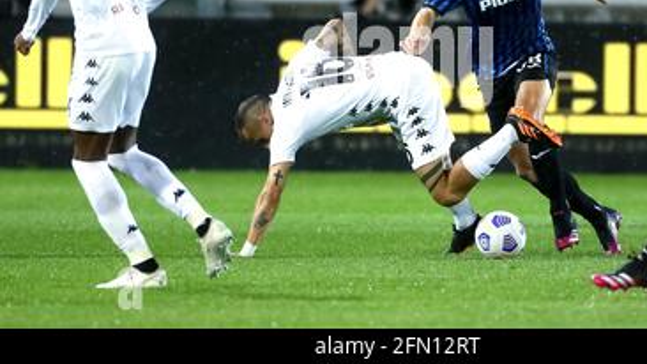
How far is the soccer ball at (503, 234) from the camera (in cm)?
1090.6
